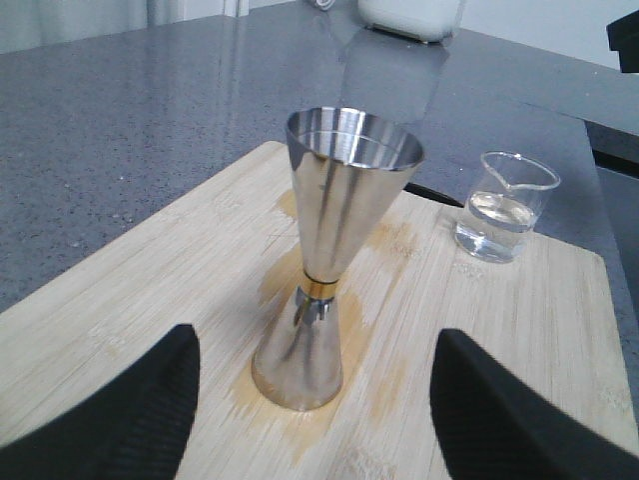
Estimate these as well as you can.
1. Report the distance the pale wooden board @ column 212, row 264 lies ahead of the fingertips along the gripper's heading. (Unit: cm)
About 14.8 cm.
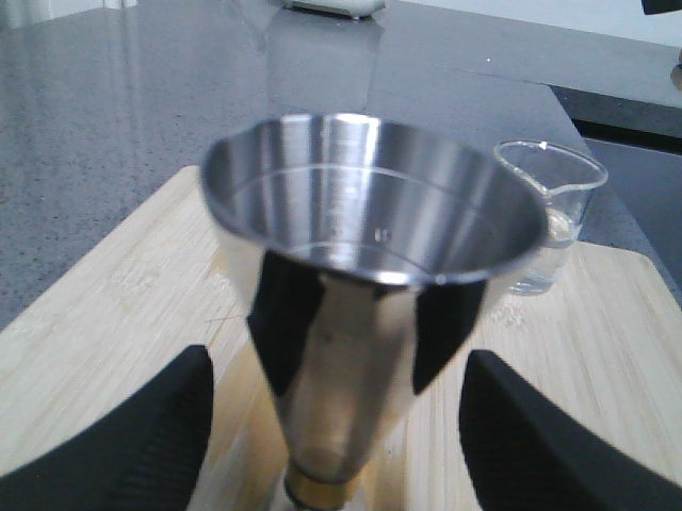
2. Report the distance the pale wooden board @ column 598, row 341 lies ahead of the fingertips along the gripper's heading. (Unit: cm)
About 9.9 cm.
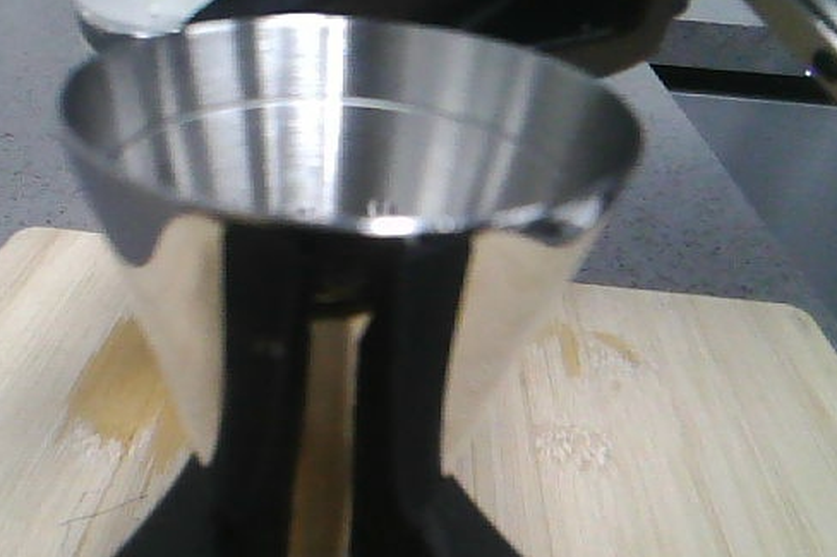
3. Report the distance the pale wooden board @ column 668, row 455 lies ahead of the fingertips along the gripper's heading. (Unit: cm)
About 9.1 cm.
